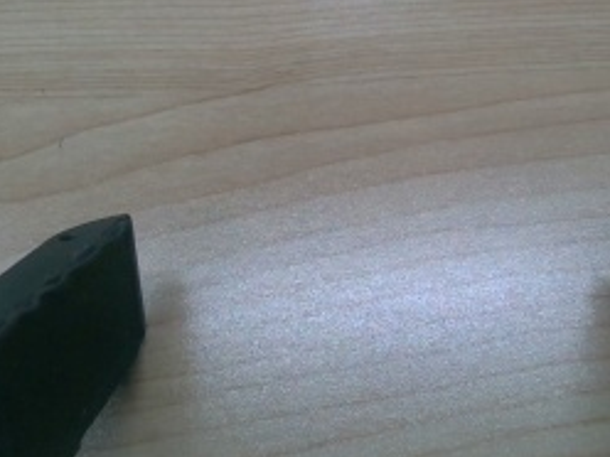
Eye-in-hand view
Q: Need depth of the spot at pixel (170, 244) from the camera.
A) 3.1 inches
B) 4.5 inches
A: B
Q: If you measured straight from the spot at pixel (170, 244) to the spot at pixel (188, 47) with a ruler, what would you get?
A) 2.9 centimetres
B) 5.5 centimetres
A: B
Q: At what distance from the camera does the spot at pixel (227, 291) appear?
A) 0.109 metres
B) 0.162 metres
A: A
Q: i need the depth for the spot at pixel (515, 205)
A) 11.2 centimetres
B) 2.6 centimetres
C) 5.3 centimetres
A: A
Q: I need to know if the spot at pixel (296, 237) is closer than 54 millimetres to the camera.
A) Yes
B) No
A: B
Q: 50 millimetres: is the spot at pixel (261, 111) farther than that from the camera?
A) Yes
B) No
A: A
